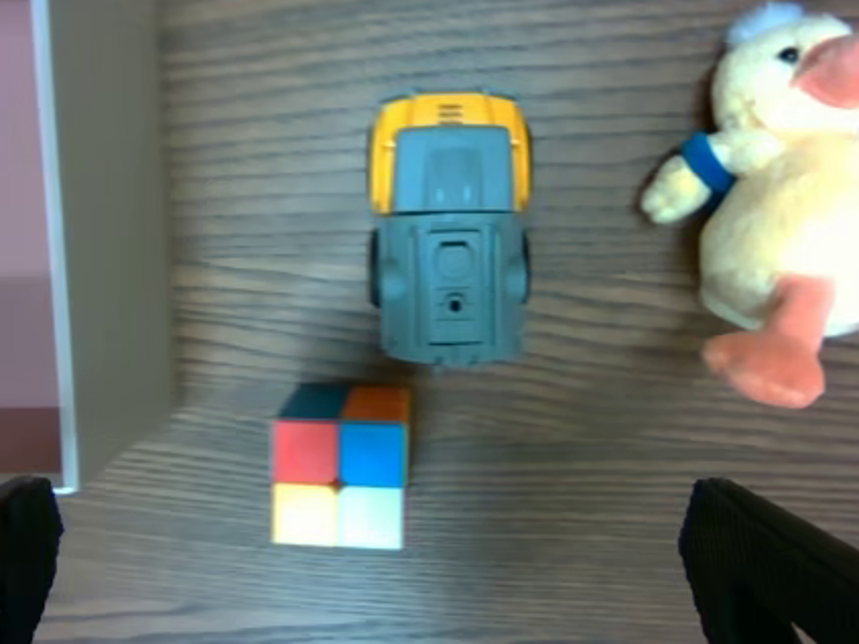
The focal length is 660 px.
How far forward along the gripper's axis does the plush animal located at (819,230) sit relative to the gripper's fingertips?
121 mm.

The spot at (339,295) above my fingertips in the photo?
Yes.

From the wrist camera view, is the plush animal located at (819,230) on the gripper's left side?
No.

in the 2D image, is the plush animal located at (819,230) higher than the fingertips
Yes.

